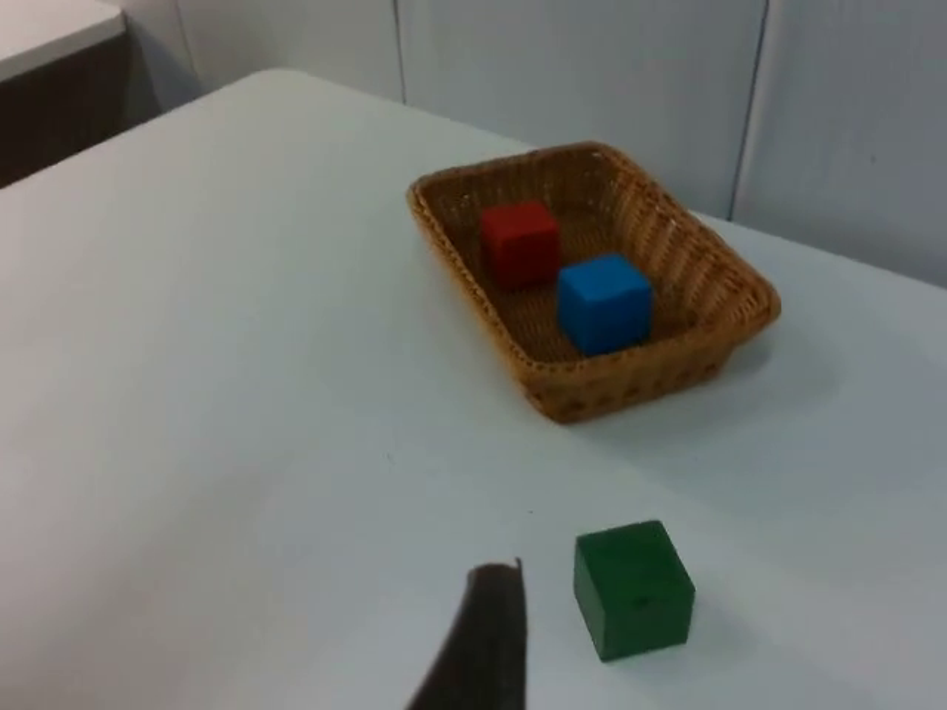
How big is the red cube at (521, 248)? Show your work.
Physical size ≈ 6.5 cm
Edge pixels: (515, 205), (527, 285)
Size in pixels = √((527 − 515)² + (285 − 205)²) = 81 px
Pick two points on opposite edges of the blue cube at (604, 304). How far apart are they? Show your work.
Physical size ≈ 7.2 cm
Edge pixels: (559, 318), (651, 291)
Size in pixels = √((651 − 559)² + (318 − 291)²) = 96 px
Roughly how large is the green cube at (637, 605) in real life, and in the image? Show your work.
Physical size ≈ 6.5 cm
Edge pixels: (619, 528), (648, 649)
Size in pixels = √((648 − 619)² + (649 − 528)²) = 124 px
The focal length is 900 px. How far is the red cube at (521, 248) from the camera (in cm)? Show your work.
Distance from the camera = focal length × physical size ÷ size in pixels = 900 × 6.5 ÷ 81 = 72.2 cm
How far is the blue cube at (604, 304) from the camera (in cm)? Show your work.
Distance from the camera = focal length × physical size ÷ size in pixels = 900 × 7.2 ÷ 96 = 67.5 cm
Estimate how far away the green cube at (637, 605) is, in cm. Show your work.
Distance from the camera = focal length × physical size ÷ size in pixels = 900 × 6.5 ÷ 124 = 47.2 cm
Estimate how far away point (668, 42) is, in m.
0.785
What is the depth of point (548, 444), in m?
0.609
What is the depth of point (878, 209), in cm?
75.0
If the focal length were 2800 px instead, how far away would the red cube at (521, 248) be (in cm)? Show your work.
Distance from the camera = focal length × physical size ÷ size in pixels = 2800 × 6.5 ÷ 81 = 224.7 cm
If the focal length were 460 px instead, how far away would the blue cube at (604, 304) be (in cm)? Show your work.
Distance from the camera = focal length × physical size ÷ size in pixels = 460 × 7.2 ÷ 96 = 34.5 cm
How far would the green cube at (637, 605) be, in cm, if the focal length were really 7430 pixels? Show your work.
Distance from the camera = focal length × physical size ÷ size in pixels = 7430 × 6.5 ÷ 124 = 389.5 cm
